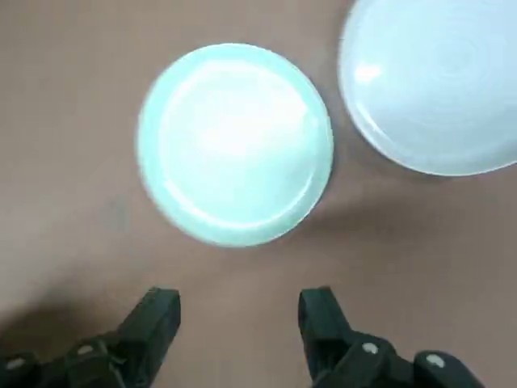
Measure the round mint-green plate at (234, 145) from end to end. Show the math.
True size ≈ 18.8 cm
Edge pixels: (235, 44), (235, 246)
Apparent size = 246 − 44 = 202 px
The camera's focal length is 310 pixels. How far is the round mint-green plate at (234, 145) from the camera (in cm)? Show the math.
Depth = focal length × true size / apparent size = 310 × 18.8 / 202 = 28.9 cm
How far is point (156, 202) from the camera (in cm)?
33.2
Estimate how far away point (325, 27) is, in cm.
26.8
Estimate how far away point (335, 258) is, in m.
0.31
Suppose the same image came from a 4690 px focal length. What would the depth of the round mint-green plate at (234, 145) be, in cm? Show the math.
Depth = focal length × true size / apparent size = 4690 × 18.8 / 202 = 436.5 cm
